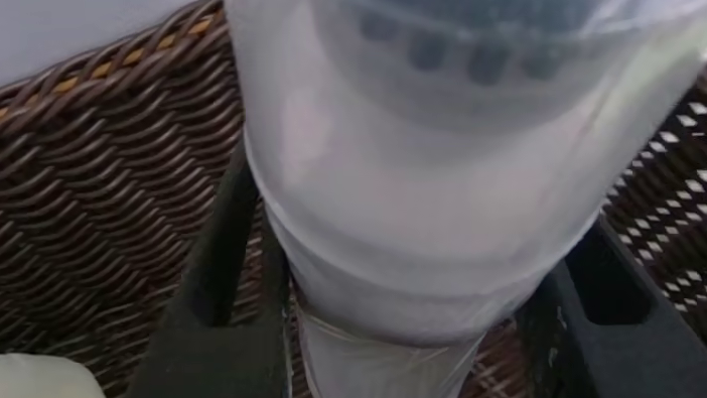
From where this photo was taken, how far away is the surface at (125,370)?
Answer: ~24.9 cm
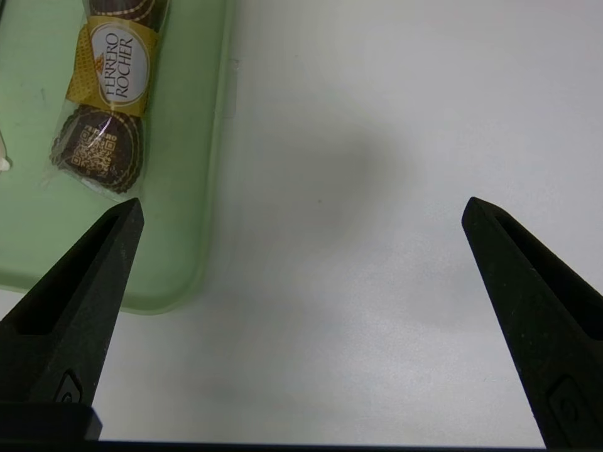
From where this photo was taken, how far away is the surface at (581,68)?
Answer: ~20.8 cm
